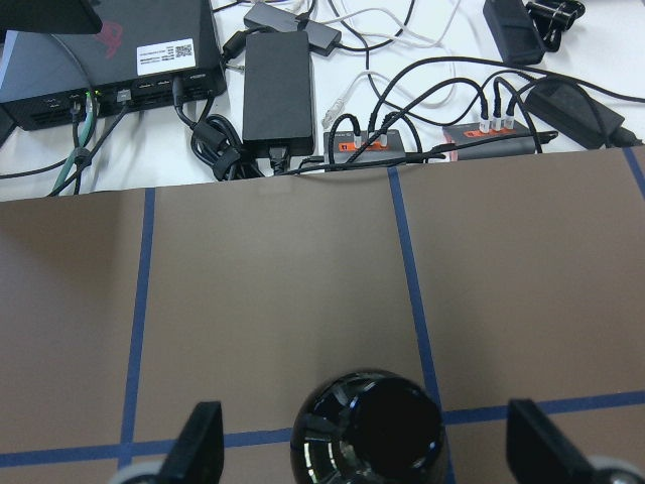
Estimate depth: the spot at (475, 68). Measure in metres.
Estimated at 0.62 m.

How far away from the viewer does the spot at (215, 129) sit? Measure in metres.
Maybe 0.55 m.

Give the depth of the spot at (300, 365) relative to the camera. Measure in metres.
Approximately 0.38 m.

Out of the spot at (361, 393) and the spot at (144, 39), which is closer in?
Closer: the spot at (361, 393)

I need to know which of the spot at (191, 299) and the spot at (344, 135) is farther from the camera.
That's the spot at (344, 135).

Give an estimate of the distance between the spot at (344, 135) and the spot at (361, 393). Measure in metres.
Close to 0.45 m.

